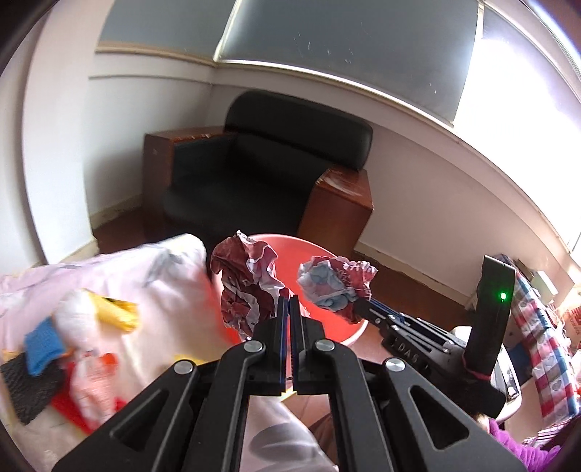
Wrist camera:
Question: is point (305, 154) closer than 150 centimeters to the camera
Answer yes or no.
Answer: yes

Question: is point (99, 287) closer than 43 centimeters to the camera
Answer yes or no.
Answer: yes

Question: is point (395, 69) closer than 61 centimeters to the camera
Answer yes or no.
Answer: no

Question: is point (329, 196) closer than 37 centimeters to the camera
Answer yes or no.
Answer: no

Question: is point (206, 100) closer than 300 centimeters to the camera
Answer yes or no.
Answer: yes

